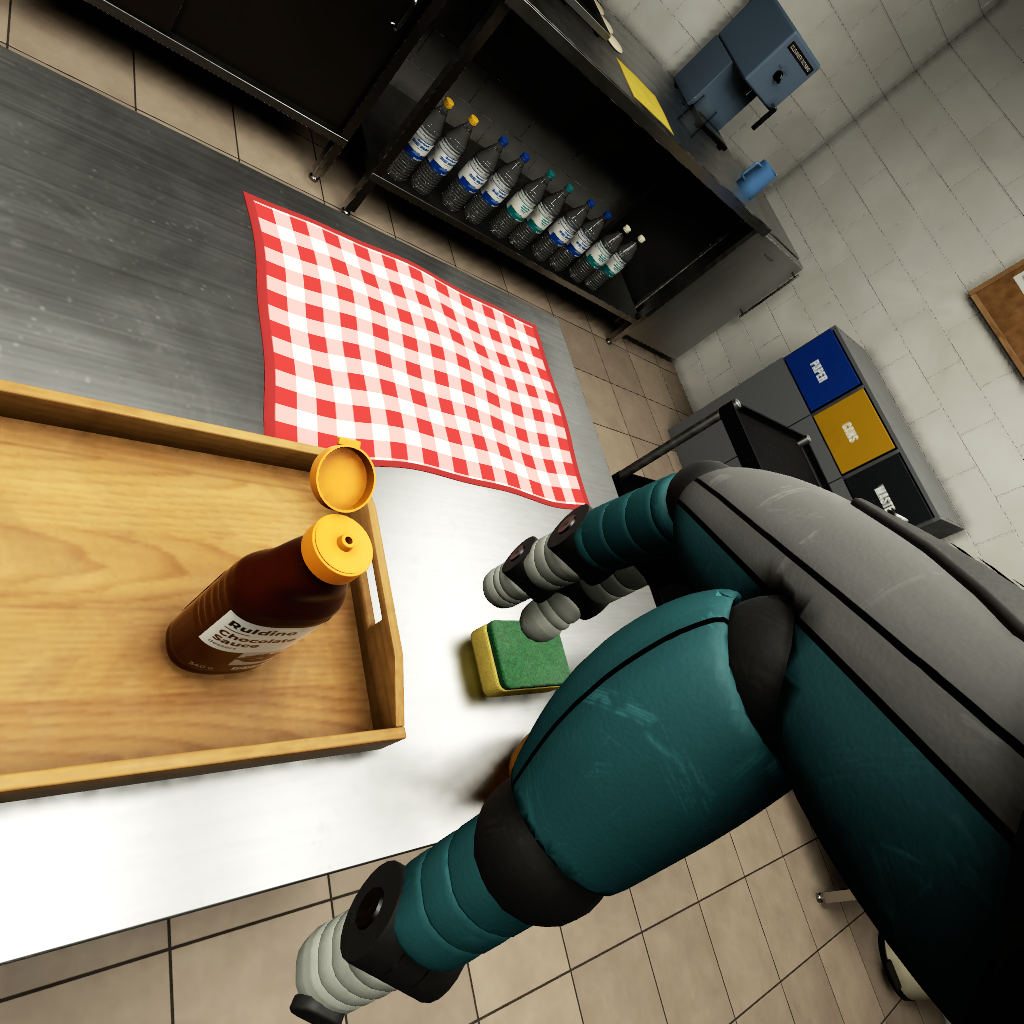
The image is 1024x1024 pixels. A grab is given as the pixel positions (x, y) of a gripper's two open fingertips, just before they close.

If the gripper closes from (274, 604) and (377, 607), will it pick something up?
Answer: No

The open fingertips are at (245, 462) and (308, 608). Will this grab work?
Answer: No

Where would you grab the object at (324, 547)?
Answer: [[276, 466], [349, 602]]

